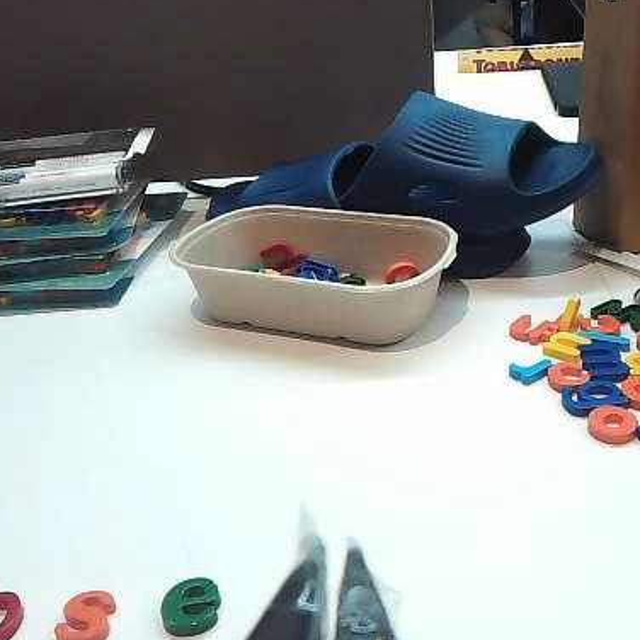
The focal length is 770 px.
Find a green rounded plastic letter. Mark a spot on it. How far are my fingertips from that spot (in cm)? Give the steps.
Where the fingertips would meet: pixel (332, 562), depth ≈ 9.6 cm
Green rounded plastic letter: pixel (189, 605), depth ≈ 30.4 cm
Forward = object depth - fingertip depth = 30.4 - 9.6 = 20.8 cm
Right of the fingertips ≈ -7.5 cm
Down from the fingertips ≈ 9.7 cm
Total distance = sqrt(forward^2 + right^2 + down^2) = sqrt(20.8^2 + (-7.5)^2 + 9.7^2) = 24.1 cm
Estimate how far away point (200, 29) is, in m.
0.678
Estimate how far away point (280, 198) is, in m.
0.601
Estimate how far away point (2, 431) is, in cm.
42.5
